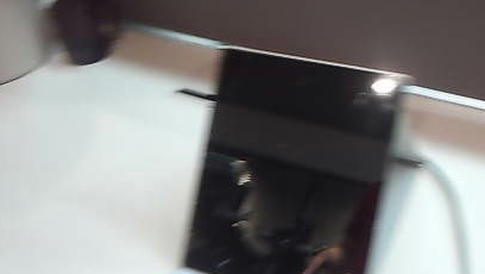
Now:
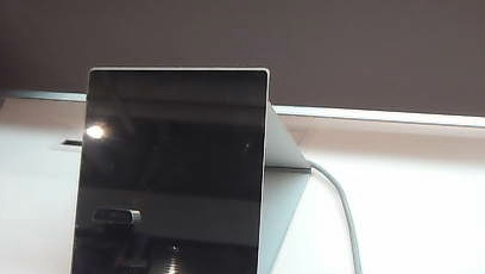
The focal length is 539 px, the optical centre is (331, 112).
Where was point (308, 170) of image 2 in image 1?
[420, 165]
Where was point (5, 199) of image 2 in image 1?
[123, 146]
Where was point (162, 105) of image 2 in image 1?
[289, 96]
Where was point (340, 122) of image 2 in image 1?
[458, 107]
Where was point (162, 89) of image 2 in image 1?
[291, 79]
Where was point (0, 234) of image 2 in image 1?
[118, 185]
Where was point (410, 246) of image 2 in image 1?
out of view
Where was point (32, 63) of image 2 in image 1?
[151, 1]
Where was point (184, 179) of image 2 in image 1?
[305, 176]
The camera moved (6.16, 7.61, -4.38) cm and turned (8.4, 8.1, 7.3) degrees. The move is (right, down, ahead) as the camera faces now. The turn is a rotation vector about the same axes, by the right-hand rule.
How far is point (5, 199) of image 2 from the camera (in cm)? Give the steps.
In image 1: (123, 146)
Lens distortion: small
Without the rotation = (123, 146) rotated by (-8.4, -8.1, -7.3) degrees = (35, 266)
Disparity in y = 266 − 199 = 67 px
Pixels from centre = 266 − 112 = 154 px
Depth = (focal length × move down − pixels from centre × move ahead) / disparity = (539 × 7.61 − 154 × (-4.38)) / 67 = (4101.79 − (-674.52)) / 67 = 4776.31 / 67 = 71.3 cm
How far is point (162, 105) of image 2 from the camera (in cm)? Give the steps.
In image 1: (289, 96)
Lens distortion: small
Without the rotation = (289, 96) rotated by (-8.4, -8.1, -7.3) degrees = (214, 186)
Disparity in y = 186 − 105 = 81 px
Pixels from centre = 186 − 112 = 74 px
Depth = (focal length × move down − pixels from centre × move ahead) / disparity = (539 × 7.61 − 74 × (-4.38)) / 81 = (4101.79 − (-324.12)) / 81 = 4425.91 / 81 = 54.6 cm
